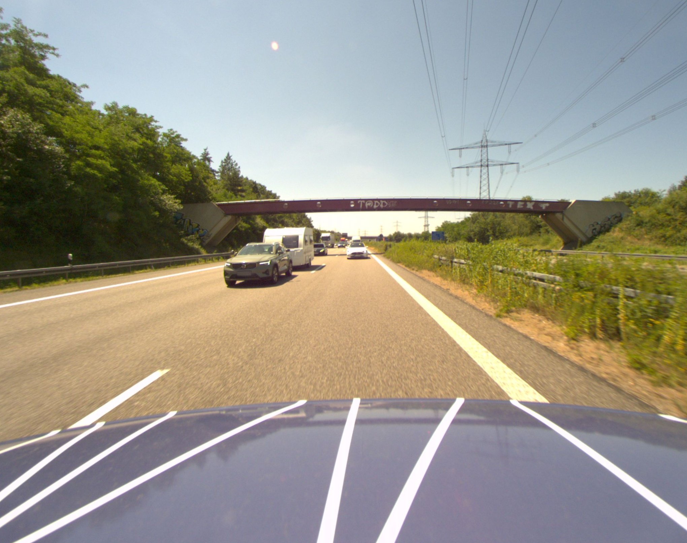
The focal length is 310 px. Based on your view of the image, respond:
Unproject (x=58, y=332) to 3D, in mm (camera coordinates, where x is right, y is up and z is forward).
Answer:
(-5756, -1209, 6627)

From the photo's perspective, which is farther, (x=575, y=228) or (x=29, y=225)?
(x=575, y=228)

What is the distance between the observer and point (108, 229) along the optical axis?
2349 centimetres

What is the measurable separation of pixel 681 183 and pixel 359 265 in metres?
67.0

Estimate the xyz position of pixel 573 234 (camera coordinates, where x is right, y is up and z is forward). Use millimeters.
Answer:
(29145, 4728, 37019)

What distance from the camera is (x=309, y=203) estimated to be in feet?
120

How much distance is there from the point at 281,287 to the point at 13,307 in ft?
25.4

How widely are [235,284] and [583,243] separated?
1600 inches

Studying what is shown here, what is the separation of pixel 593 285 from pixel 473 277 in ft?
15.6

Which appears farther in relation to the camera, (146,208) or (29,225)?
(146,208)

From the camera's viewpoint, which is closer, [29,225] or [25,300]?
[25,300]

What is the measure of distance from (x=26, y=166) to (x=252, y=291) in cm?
1638

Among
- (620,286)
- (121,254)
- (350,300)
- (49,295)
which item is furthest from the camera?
(121,254)

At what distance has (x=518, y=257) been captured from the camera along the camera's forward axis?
25.1ft

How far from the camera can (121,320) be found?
7.45 metres

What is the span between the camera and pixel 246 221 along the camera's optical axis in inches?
2013

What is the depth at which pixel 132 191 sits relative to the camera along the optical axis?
86.3 ft

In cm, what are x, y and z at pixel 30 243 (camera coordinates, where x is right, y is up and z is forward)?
(-1770, 165, 1820)

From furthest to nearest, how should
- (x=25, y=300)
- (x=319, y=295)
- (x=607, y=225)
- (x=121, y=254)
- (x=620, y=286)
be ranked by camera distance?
(x=607, y=225) > (x=121, y=254) > (x=25, y=300) > (x=319, y=295) > (x=620, y=286)

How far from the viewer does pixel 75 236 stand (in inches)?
862

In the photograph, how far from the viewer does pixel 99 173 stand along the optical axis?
20440 mm

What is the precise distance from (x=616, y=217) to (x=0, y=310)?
163 ft

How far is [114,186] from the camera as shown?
82.7 ft
